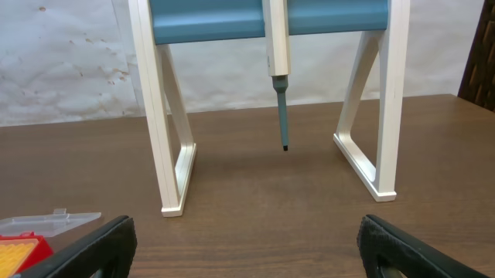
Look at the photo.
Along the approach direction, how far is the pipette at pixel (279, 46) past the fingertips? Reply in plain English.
About 199mm, forward only.
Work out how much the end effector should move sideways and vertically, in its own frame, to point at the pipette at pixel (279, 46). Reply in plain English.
It's 30mm to the right and 37mm up in the gripper's frame.
